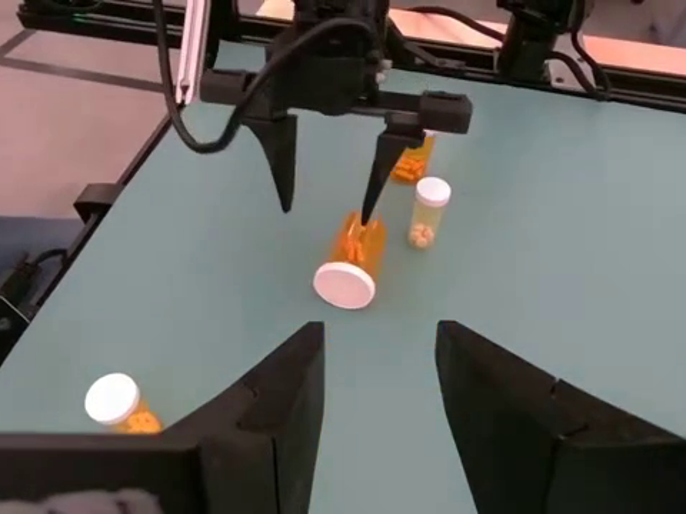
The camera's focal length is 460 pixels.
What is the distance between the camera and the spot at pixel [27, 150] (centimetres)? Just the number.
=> 169.4
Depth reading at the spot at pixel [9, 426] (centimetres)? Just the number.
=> 28.6
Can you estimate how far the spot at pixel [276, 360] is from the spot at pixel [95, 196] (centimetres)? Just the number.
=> 40.0
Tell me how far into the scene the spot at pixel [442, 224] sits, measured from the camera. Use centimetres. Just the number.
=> 41.1
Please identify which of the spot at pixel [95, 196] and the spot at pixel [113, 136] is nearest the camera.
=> spot at pixel [95, 196]
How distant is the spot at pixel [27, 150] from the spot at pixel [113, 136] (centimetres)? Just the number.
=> 30.8
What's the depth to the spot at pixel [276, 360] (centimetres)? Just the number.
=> 8.2
